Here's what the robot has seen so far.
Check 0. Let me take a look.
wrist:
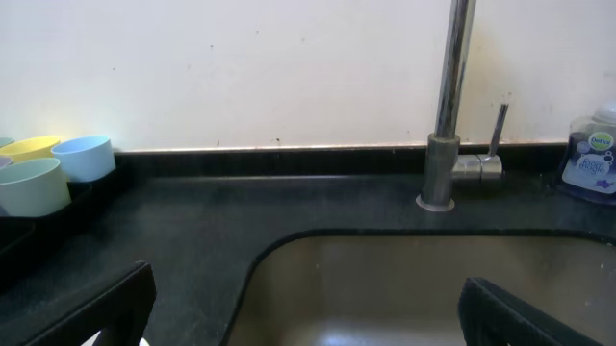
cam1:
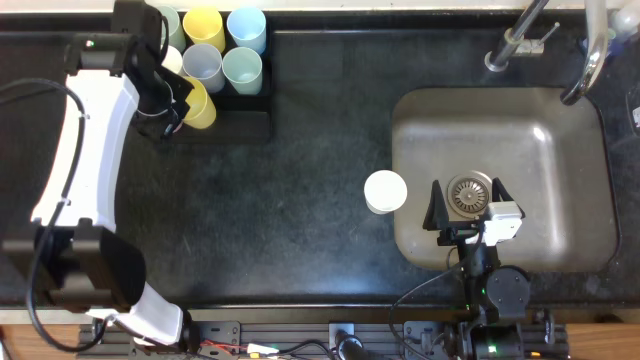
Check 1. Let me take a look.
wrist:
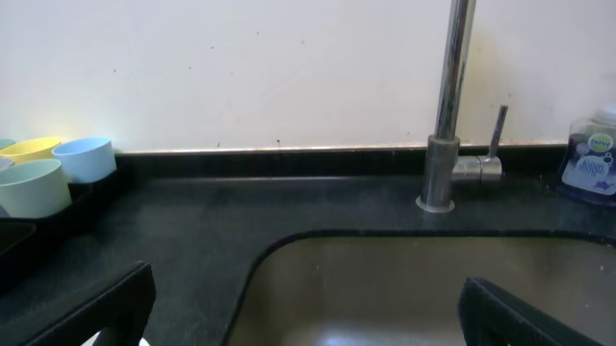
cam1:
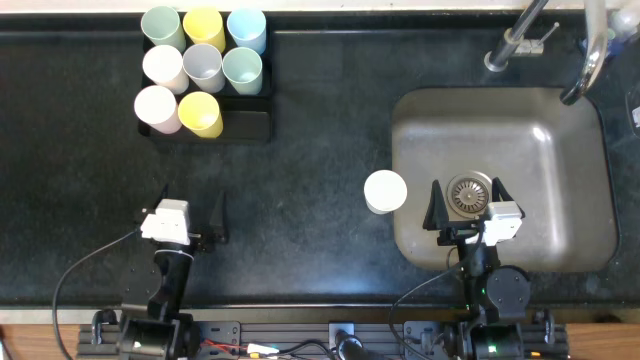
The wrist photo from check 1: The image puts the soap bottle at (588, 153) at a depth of 39.4 centimetres.
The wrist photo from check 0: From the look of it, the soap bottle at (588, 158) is 39.5 centimetres from the camera.
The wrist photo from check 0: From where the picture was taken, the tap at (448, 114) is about 37.2 centimetres away.
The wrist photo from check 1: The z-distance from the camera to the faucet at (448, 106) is 36.8 centimetres.
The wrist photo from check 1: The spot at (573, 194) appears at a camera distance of 41.3 centimetres.
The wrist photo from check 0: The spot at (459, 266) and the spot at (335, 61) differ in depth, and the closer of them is the spot at (459, 266).
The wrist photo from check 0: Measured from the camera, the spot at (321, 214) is 40.6 centimetres away.
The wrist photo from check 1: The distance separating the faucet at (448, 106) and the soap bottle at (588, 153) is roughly 19.9 centimetres.
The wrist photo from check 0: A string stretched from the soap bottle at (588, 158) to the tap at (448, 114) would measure 19.7 centimetres.
